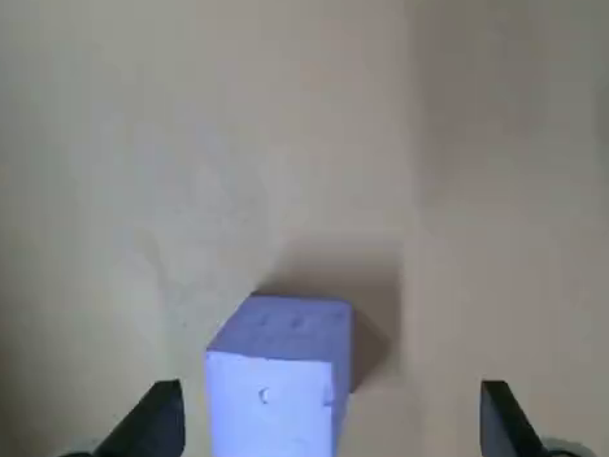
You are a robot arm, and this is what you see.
I need the approach-axis distance from the fingertips to the purple block at (279, 356). No need to be exact.
6 cm
lateral delta fingertips to the purple block at (279, 356)
No need to be exact.
left by 3 cm
